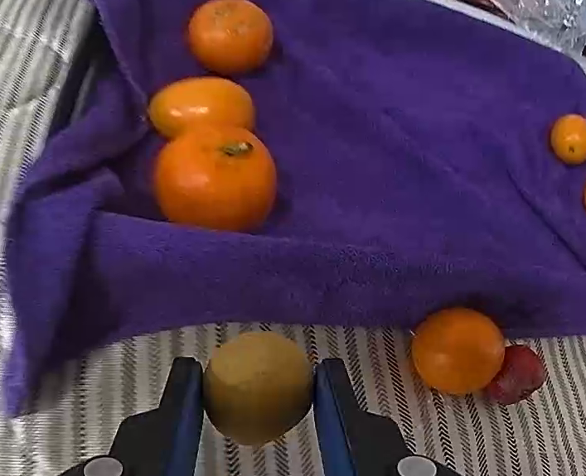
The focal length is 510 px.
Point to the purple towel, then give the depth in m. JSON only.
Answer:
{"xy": [390, 183], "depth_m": 0.227}

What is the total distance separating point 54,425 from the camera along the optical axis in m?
0.135

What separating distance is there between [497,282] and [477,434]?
5.8 centimetres

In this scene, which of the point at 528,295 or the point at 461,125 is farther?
the point at 461,125

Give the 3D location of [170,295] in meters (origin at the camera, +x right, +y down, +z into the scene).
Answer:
(-0.038, 0.018, 0.153)

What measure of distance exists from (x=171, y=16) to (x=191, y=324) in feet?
0.562

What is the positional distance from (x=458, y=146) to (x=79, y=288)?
7.95 inches

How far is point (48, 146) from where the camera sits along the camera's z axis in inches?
5.75

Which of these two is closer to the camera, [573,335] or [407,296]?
[407,296]

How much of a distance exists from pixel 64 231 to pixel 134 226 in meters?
0.020

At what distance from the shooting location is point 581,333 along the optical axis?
0.215 m

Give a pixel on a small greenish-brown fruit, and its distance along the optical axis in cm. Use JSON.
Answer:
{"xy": [258, 387], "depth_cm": 10.8}

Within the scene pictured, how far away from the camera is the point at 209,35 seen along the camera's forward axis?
223mm

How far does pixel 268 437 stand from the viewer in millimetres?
113

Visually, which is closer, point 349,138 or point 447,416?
point 447,416

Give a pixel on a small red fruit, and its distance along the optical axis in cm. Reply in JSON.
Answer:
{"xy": [519, 375], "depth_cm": 17.4}

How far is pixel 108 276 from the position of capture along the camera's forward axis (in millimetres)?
141

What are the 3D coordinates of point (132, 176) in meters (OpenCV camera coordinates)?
(-0.061, -0.024, 0.187)

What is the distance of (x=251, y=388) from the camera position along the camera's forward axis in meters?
0.108

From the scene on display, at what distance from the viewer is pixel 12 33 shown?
9.00 inches
